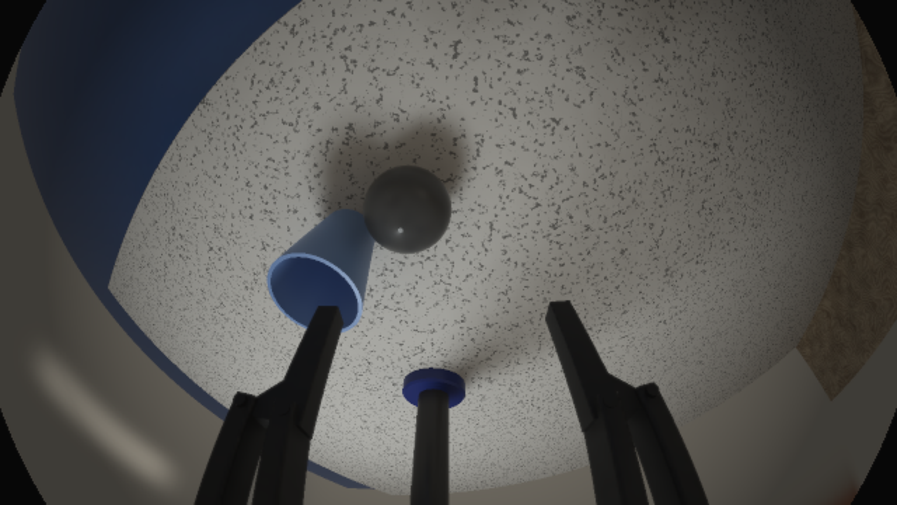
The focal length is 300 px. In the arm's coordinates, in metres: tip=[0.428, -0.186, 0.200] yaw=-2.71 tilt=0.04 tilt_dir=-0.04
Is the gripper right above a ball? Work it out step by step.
Ball: pixel (407, 209)
Where the gripper would land: (448, 176)
Error right in the picture ≈ -0.026 m
Error up in the picture ≈ -0.001 m
Picture right, in the arm's axes = (cos(yaw), sin(yaw)) = (cos(-2.71), sin(-2.71)) = (-0.908, -0.418)
Picture up, in the arm's axes = (-sin(yaw), cos(yaw)) = (0.418, -0.908)
Move = error right · picture right + error up · picture up = -0.026 · (-0.908, -0.418) + (-0.001) · (0.418, -0.908) = (0.023, 0.012) m
New position = tip + move = (0.428, -0.186) + (0.023, 0.012) = (0.451, -0.174) m
Length of the move = √(0.023² + 0.012²) = 0.026 m
Lined up (within 0.02 m)? 0.026 ≥ 0.02, so no
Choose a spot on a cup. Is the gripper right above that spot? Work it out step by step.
Cup: pixel (320, 281)
Where the gripper would land: (448, 176)
Error right in the picture ≈ -0.113 m
Error up in the picture ≈ -0.075 m
Picture right, in the arm's axes = (cos(yaw), sin(yaw)) = (cos(-2.71), sin(-2.71)) = (-0.908, -0.418)
Picture up, in the arm's axes = (-sin(yaw), cos(yaw)) = (0.418, -0.908)
Move = error right · picture right + error up · picture up = -0.113 · (-0.908, -0.418) + (-0.075) · (0.418, -0.908) = (0.071, 0.115) m
New position = tip + move = (0.428, -0.186) + (0.071, 0.115) = (0.499, -0.071) m
Length of the move = √(0.071² + 0.115²) = 0.135 m
Lined up (within 0.02 m)? 0.135 ≥ 0.02, so no
